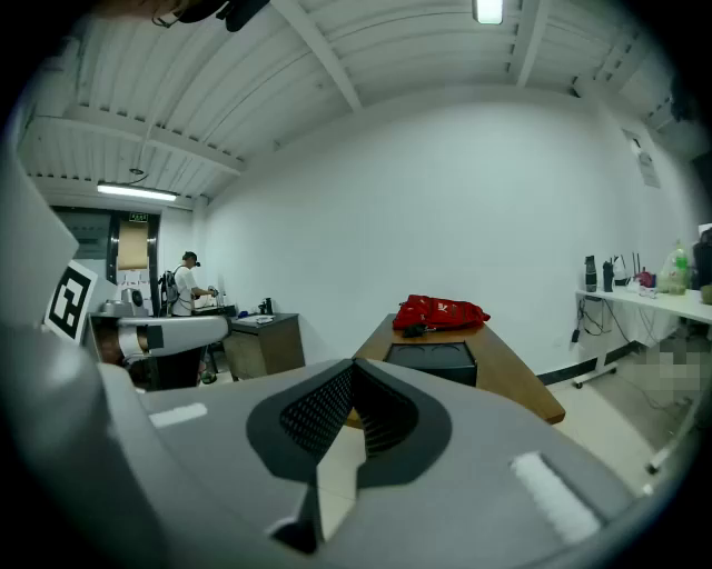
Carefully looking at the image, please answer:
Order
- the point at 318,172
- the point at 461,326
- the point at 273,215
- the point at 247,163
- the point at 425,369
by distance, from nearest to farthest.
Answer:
1. the point at 425,369
2. the point at 461,326
3. the point at 318,172
4. the point at 273,215
5. the point at 247,163

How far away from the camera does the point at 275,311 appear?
1.727 metres

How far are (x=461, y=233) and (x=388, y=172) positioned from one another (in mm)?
727

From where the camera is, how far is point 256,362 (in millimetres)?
1236

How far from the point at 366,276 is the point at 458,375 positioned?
1020 millimetres

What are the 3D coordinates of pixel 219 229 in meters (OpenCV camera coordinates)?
(-2.163, -0.798, 2.173)

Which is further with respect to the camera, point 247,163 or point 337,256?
point 247,163

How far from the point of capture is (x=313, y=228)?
4.840ft

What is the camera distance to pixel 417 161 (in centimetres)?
110.2

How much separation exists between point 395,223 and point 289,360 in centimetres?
150.0

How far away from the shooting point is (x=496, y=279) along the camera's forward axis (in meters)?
0.954

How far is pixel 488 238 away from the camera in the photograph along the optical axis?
3.153 ft

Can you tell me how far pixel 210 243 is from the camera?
7.605 ft

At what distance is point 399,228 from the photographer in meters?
1.192

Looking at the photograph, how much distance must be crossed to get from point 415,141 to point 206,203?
11.858ft

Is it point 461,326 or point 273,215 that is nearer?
point 461,326

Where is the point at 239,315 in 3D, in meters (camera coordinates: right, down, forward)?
(-1.272, 0.386, 1.600)

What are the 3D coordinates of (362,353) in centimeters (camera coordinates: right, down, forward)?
(2.3, 29.8, 64.2)

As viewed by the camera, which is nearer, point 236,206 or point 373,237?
point 373,237

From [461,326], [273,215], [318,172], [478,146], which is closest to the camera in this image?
[461,326]

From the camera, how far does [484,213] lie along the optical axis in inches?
37.78

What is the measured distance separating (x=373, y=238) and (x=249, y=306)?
1750 millimetres

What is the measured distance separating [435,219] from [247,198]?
2228 mm
